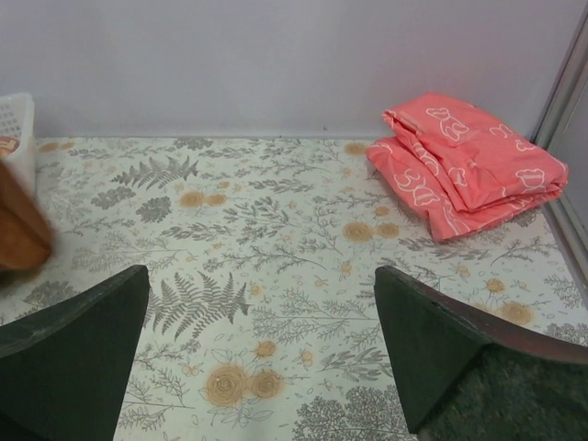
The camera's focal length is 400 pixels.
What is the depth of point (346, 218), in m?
0.565
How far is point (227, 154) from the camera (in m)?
0.716
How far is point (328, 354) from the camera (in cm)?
42.0
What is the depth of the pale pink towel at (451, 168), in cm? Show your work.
True size ~ 21.2 cm
Opposite edges: (390, 127), (518, 214)
Apparent size = sqrt((518 - 390)**2 + (214 - 127)**2) = 155 px
Distance from the camera = focal length * true size / apparent size = 400 * 21.2 / 155 = 54.7 cm
